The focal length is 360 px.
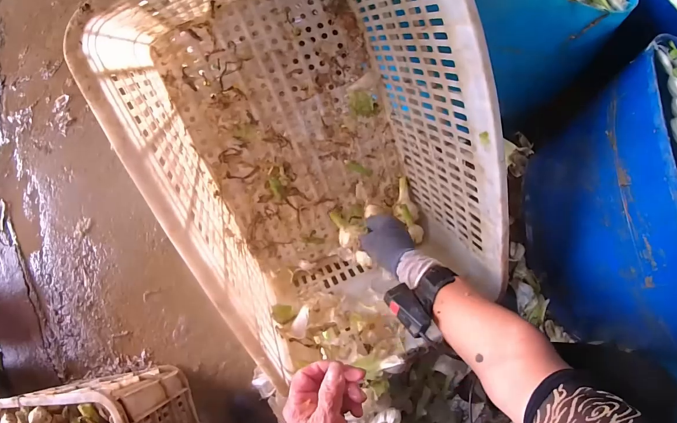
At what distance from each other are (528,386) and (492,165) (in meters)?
0.233

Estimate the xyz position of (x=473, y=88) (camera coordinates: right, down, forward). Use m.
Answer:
(0.145, -0.133, 0.348)

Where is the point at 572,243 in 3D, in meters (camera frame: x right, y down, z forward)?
(0.415, 0.041, 0.531)

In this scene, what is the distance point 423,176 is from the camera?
22.55 inches

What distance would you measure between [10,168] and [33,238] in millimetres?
248

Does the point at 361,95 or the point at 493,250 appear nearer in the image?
the point at 493,250

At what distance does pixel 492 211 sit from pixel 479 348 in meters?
0.163

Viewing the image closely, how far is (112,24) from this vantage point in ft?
0.801

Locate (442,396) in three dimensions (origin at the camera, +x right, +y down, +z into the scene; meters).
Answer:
(0.205, 0.334, 0.582)

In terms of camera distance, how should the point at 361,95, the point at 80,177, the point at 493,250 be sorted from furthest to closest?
the point at 80,177 > the point at 361,95 > the point at 493,250

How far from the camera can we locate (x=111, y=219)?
2.171 ft

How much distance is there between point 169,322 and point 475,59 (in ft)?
2.225

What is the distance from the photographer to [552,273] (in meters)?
0.610

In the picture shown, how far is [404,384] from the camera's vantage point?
0.556 meters

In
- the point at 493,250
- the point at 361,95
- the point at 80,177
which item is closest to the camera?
the point at 493,250

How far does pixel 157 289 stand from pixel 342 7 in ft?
2.041

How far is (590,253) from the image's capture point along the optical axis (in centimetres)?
48.8

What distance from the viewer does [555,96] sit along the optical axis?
1.899 ft

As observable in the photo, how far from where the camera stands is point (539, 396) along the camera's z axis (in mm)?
240

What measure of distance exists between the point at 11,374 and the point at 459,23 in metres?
1.093

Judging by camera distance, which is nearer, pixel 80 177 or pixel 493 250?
pixel 493 250

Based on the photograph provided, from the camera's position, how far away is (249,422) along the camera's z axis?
55.5cm
